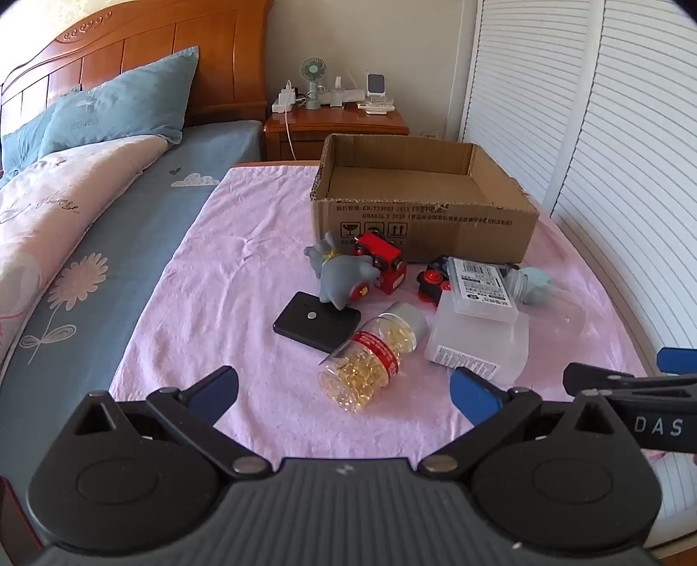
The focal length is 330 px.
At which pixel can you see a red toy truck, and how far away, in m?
(383,261), 0.303 m

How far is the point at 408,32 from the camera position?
1.00 metres

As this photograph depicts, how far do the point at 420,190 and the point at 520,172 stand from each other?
24.98 inches

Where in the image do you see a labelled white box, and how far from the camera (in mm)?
(481, 288), 265 mm

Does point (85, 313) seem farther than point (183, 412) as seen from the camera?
Yes

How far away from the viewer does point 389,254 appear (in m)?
0.30

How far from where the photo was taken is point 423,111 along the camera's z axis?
127.4 centimetres

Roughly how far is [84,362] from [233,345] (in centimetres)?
26.9

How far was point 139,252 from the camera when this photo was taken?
50.3 centimetres

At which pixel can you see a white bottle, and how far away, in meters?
[477,344], 0.238 meters

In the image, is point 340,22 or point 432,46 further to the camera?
point 432,46

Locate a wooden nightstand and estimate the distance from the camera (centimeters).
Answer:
(335,126), 95.1 centimeters

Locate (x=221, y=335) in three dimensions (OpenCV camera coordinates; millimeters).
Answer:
(-115, 41, 286)

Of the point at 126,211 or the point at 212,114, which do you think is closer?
the point at 126,211

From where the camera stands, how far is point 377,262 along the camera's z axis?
0.30m

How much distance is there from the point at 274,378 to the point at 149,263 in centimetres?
37.8

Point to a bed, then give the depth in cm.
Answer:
[109, 240], 52.8 cm

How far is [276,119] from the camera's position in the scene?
986 mm

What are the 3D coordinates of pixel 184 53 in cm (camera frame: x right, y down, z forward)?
(-59.7, -89.4, 85.4)

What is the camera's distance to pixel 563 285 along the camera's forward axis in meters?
0.34

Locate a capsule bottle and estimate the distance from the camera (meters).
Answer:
(370, 359), 0.225 meters

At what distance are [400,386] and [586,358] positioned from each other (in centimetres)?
20.8

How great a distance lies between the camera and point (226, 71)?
0.93 meters
